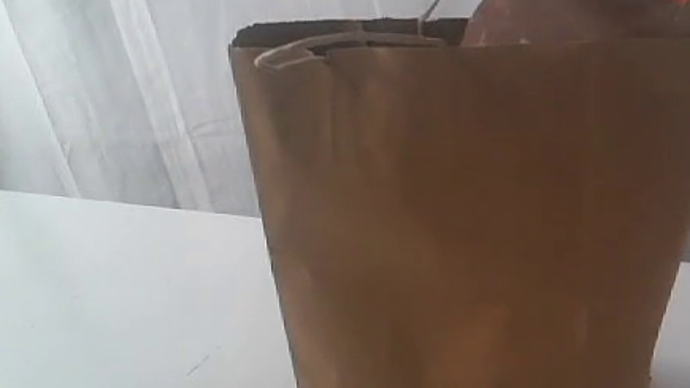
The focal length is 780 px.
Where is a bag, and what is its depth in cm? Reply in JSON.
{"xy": [479, 211], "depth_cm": 40.9}
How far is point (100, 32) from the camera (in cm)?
103.8
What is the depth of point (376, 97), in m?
0.410
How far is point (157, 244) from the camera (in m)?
0.938
